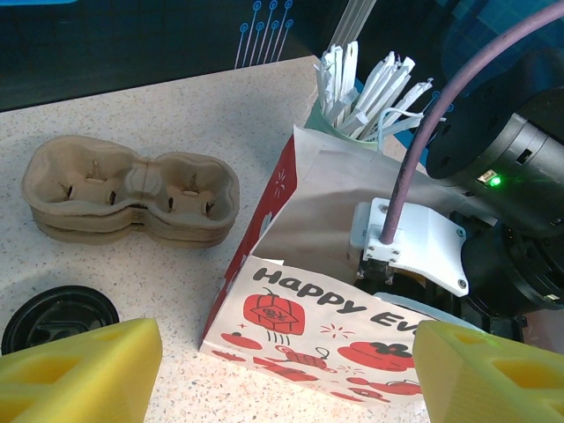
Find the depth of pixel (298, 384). 0.389 m.
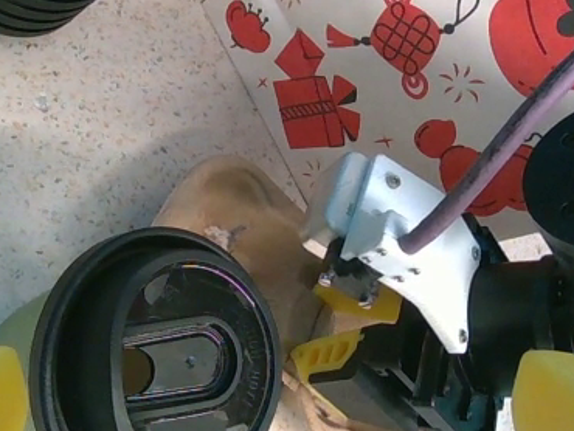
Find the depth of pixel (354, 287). 0.240 m.
